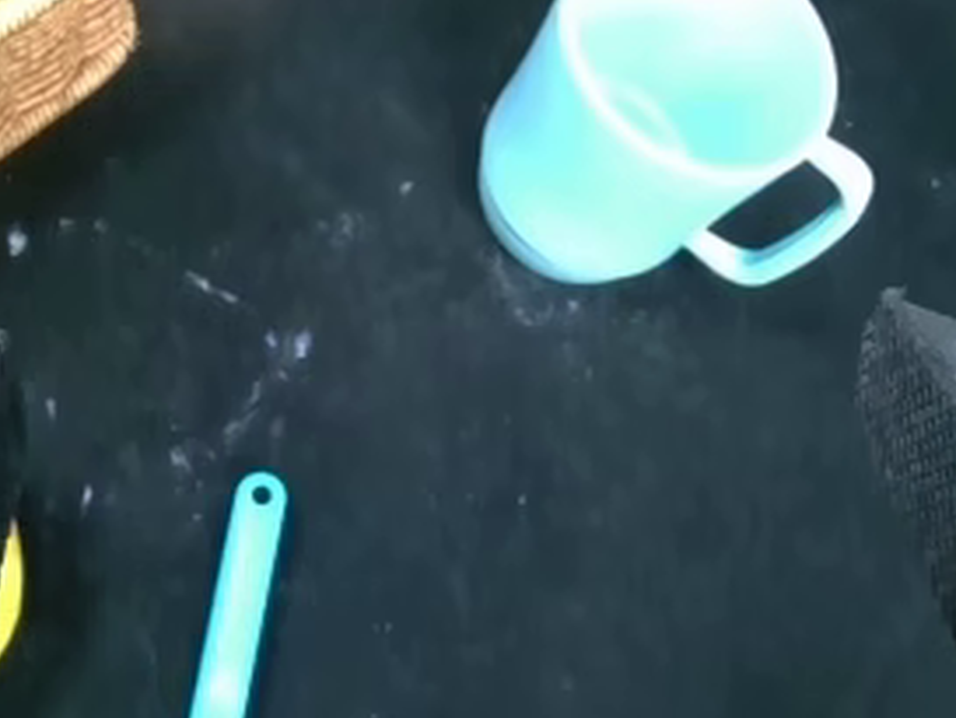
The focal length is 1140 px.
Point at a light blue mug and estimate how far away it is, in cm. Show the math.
Pixel: (670, 96)
Edges: (500, 99), (832, 105)
Size in the image = √((832 - 500)² + (105 - 99)²) = 332 px
Actual size ≈ 9.2 cm
Depth = focal length × actual size / size in the image = 1140 × 9.2 / 332 = 31.6 cm
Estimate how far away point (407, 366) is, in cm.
35.8
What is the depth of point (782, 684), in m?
0.354
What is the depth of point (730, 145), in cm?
33.5
